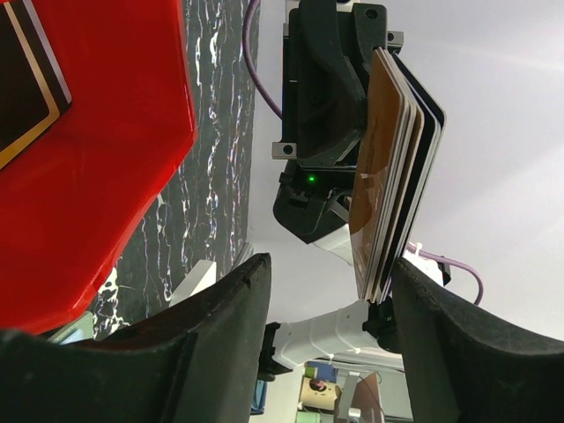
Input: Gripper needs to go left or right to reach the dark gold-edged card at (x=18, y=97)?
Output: The answer is left.
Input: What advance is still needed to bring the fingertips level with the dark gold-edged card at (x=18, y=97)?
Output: 88 mm more.
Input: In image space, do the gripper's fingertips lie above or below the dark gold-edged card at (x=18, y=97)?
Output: In the image, the gripper's fingertips are below the dark gold-edged card at (x=18, y=97).
